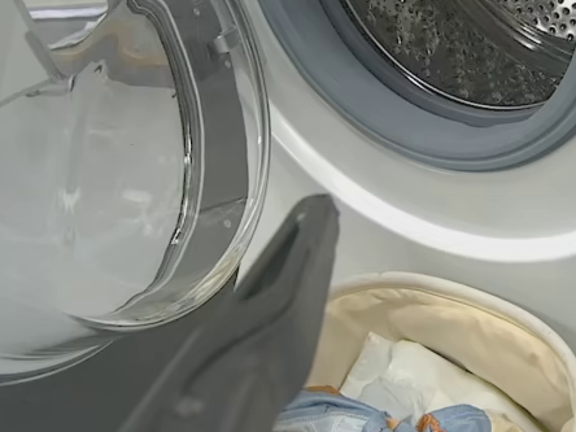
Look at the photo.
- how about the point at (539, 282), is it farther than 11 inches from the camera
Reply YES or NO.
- YES
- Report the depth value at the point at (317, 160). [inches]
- 24.6 inches
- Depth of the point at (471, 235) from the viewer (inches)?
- 21.3 inches
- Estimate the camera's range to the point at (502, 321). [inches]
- 20.1 inches
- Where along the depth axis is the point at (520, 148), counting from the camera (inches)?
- 17.7 inches
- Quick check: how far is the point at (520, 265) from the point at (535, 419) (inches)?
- 5.2 inches
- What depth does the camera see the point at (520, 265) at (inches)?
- 19.5 inches
